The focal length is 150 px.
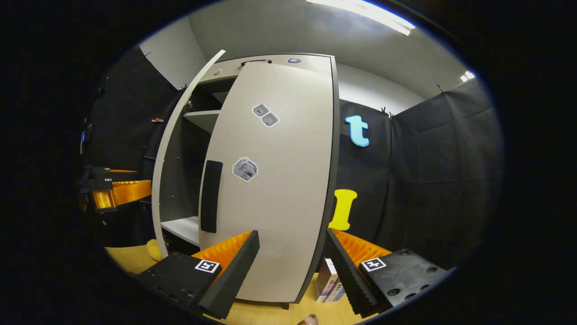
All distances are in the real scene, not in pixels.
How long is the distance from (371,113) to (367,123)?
124 millimetres

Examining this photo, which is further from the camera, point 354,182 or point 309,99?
point 354,182

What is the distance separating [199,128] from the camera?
1.615 feet

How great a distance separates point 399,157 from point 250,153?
94.0 cm

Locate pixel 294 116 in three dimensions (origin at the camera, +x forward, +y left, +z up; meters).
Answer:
(0.309, -0.010, 0.127)

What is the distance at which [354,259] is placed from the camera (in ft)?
0.244

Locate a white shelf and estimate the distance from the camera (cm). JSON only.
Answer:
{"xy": [180, 228], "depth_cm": 33.2}

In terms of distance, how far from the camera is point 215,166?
235 millimetres

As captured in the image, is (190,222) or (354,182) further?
(354,182)

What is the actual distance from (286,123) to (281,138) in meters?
0.041

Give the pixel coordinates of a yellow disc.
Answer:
(153, 249)

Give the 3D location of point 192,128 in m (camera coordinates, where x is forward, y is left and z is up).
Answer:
(0.446, 0.376, 0.165)

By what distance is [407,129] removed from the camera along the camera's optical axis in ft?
2.295

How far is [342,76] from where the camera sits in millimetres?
1103

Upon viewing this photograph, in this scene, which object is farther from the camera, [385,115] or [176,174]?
[385,115]

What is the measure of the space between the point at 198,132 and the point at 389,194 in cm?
113.3

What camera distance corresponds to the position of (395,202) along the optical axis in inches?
28.30

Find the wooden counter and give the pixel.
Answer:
(131, 261)

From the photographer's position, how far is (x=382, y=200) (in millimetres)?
798

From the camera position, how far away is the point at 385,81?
1089mm
